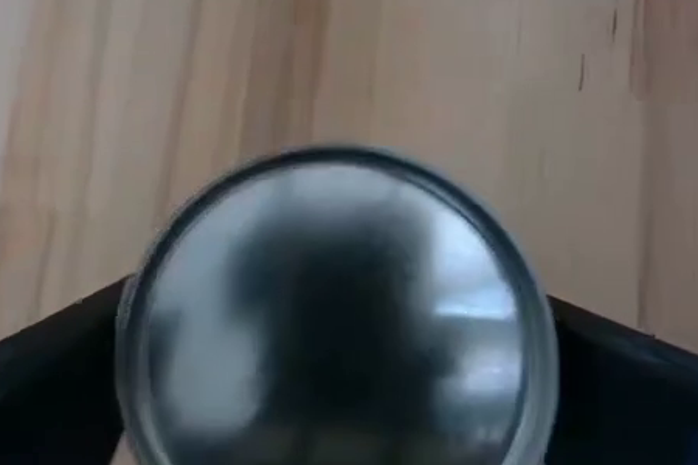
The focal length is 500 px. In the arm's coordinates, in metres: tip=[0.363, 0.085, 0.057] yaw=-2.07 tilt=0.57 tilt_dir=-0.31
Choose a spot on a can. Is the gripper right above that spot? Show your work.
Can: at (337, 318)
Spot straight below the gripper: (330, 303)
Gap right in the picture ≈ 0.003 m
Gap up in the picture ≈ -0.003 m
Picture right, in the arm's axes = (cos(yaw), sin(yaw)) = (cos(-2.07), sin(-2.07)) = (-0.479, -0.878)
Picture up, in the arm's axes = (-sin(yaw), cos(yaw)) = (0.878, -0.479)
Move = gap right × picture right + gap up × picture up = 0.003 × (-0.479, -0.878) + (-0.003) × (0.878, -0.479) = (-0.004, -0.001) m
Target = tip + move = (0.363, 0.085) + (-0.004, -0.001) = (0.359, 0.084) m
Length of the move = √((-0.004)² + (-0.001)²) = 0.004 m
Lined up (within 0.02 m)? 0.004 < 0.02, so yes
